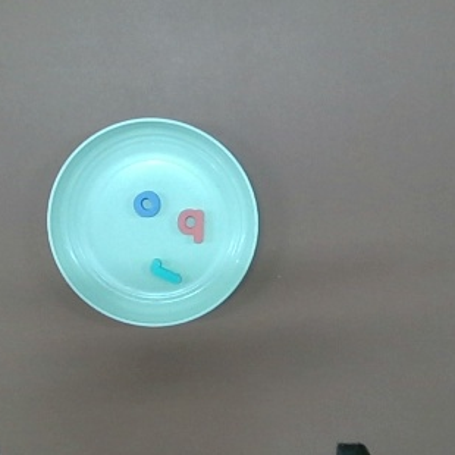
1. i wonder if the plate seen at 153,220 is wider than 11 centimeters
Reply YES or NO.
YES.
